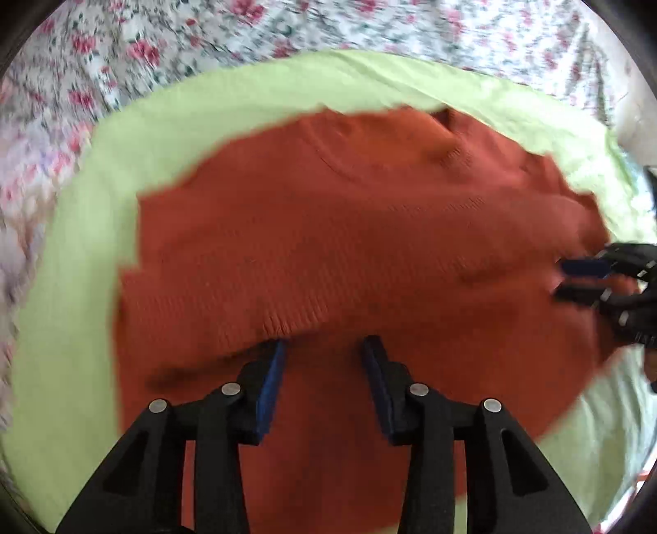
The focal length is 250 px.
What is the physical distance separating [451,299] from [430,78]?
1.030 feet

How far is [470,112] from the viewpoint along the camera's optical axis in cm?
23.5

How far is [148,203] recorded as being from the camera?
16.2cm

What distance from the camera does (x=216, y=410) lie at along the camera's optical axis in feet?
0.208

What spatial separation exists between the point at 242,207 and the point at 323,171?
70 millimetres

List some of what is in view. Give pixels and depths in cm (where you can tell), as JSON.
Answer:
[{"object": "rust-orange knit sweater", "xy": [349, 231], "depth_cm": 13.5}, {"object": "light green sheet", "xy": [79, 287]}]

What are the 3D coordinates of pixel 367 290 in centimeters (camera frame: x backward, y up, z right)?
(-12.1, -0.7, 2.1)

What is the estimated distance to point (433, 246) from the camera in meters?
0.130

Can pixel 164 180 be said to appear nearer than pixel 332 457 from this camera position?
No

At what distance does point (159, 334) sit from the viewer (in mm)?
113

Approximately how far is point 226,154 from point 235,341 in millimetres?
156

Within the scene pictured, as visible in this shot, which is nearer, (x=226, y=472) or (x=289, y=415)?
(x=226, y=472)

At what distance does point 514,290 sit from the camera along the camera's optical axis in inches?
5.00

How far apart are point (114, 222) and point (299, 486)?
10.34 inches

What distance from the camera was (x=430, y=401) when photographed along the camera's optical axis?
0.068m

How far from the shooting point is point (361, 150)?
0.191 metres

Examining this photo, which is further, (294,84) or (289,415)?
(294,84)

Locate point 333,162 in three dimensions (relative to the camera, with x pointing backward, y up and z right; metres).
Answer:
(-0.187, 0.090, 0.007)
